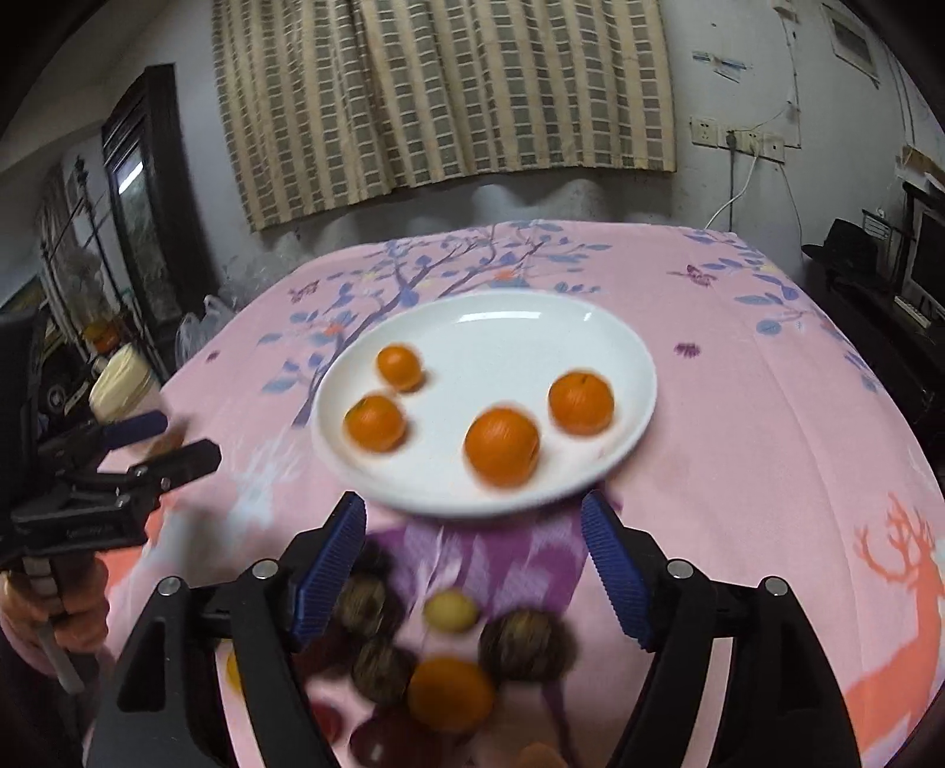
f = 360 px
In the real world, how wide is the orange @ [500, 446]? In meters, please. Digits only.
0.04
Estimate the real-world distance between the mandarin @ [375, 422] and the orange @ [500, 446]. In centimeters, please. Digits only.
9
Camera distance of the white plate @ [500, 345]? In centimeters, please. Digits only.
33
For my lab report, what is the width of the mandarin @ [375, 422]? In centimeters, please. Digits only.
4
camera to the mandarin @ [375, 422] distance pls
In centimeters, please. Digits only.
23
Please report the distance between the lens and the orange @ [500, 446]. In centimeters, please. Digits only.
19
